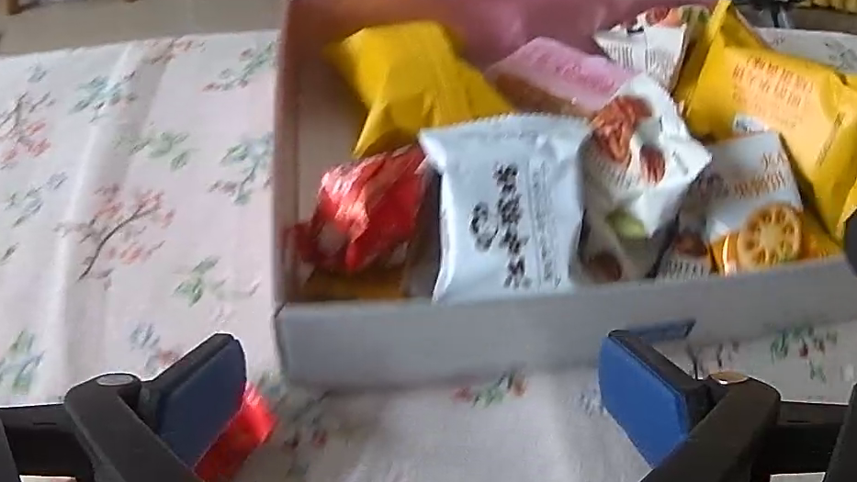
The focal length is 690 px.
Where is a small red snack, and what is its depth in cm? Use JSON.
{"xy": [365, 217], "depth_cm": 22.8}
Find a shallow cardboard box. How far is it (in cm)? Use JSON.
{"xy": [339, 345], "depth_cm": 20.8}
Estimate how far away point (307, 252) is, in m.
0.23
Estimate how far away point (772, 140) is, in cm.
26.2
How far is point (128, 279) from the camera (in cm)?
26.1
